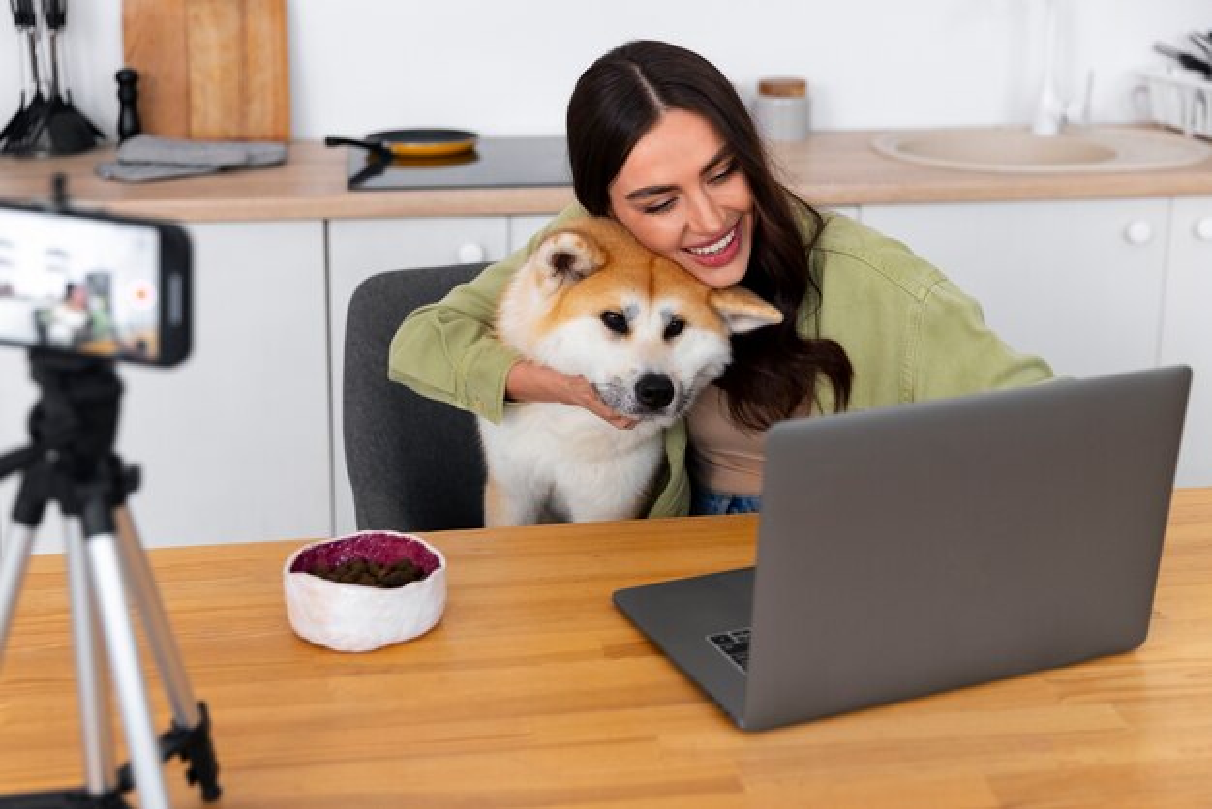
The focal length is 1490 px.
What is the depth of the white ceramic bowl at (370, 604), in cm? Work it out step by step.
Edge pixels: (282, 591), (447, 591)
True span ≈ 13.8 cm
Span in pixels = 447 - 282 = 165 px
Distance from the camera = focal length * true span / span in pixels = 1490 * 13.8 / 165 = 124.6 cm
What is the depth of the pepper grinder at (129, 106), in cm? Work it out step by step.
Edge pixels: (127, 67), (129, 139)
True span ≈ 13.8 cm
Span in pixels = sqrt((129 - 127)^2 + (139 - 67)^2) = 72 px
Distance from the camera = focal length * true span / span in pixels = 1490 * 13.8 / 72 = 285.6 cm
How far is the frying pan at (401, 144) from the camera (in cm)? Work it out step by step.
Edge pixels: (324, 142), (477, 142)
True span ≈ 29.0 cm
Span in pixels = 477 - 324 = 153 px
Distance from the camera = focal length * true span / span in pixels = 1490 * 29.0 / 153 = 282.4 cm
